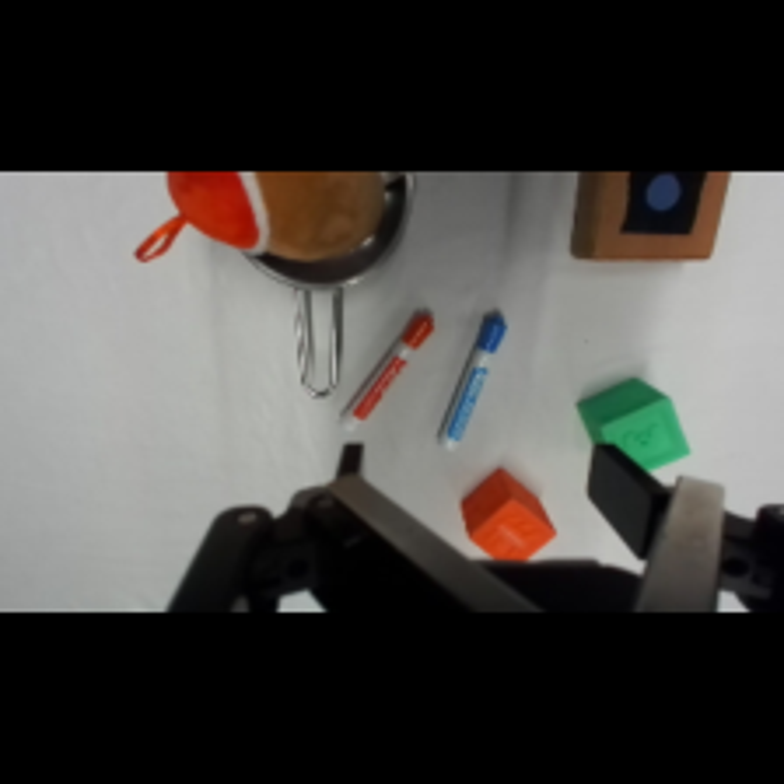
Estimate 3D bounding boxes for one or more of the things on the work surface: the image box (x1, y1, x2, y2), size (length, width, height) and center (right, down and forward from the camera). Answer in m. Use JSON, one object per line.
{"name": "brown wooden box", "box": [574, 172, 732, 262], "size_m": [0.091, 0.058, 0.038], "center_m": [0.181, -0.127, 0.310]}
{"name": "green block", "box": [578, 378, 690, 469], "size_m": [0.065, 0.064, 0.046], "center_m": [0.199, 0.029, 0.358]}
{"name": "orange block", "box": [462, 469, 556, 560], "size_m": [0.066, 0.062, 0.049], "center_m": [0.105, 0.112, 0.388]}

